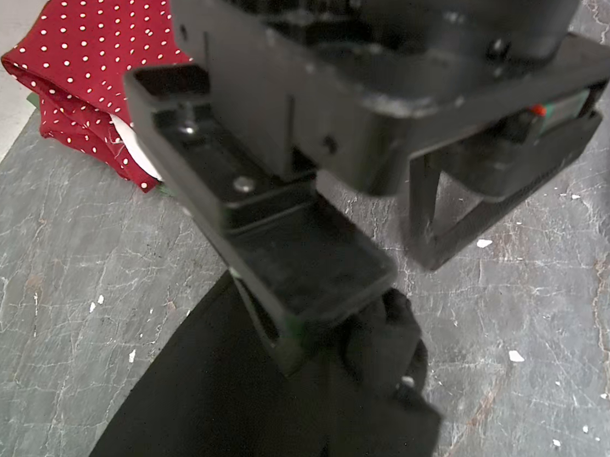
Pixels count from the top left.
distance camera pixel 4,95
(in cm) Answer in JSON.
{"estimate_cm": 43.6}
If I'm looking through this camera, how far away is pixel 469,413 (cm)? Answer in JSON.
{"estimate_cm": 14.3}
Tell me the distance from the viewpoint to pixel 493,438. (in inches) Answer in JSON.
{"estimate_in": 5.4}
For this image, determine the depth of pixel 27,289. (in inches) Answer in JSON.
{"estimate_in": 12.2}
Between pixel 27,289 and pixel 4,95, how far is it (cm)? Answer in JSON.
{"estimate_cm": 23.1}
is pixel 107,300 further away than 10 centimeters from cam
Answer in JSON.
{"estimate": true}
